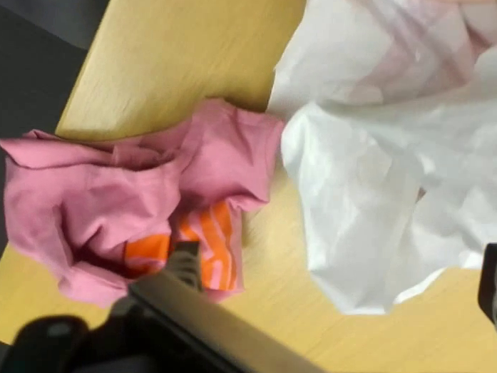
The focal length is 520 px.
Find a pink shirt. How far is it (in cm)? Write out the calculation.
Location: (110, 199)
Endpoints: (5, 215), (268, 194)
Apparent size = sqrt((268 - 5)^2 + (215 - 194)^2) = 264 px
Actual size: about 21.6 cm
Distance from the camera = focal length * actual size / apparent size = 520 * 21.6 / 264 = 42.5 cm
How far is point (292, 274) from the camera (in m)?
0.484
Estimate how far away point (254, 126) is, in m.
0.355
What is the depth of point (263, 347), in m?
0.093
